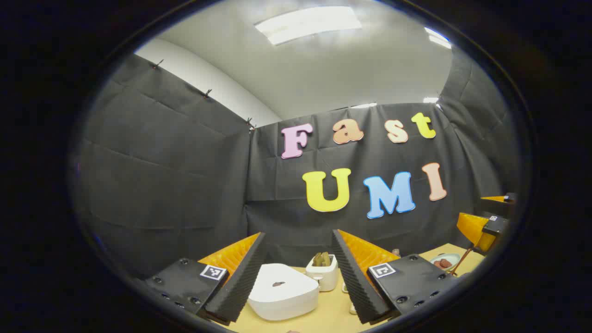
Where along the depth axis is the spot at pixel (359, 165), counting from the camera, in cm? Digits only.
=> 100
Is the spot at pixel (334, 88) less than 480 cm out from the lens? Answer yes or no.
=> Yes.
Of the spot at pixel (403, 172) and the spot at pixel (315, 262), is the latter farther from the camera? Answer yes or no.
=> No.
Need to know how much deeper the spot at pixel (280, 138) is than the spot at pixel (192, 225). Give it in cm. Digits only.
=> 69
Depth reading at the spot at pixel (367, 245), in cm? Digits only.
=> 11
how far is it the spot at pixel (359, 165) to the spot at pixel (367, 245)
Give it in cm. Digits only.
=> 98
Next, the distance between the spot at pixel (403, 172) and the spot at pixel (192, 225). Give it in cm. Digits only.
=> 149
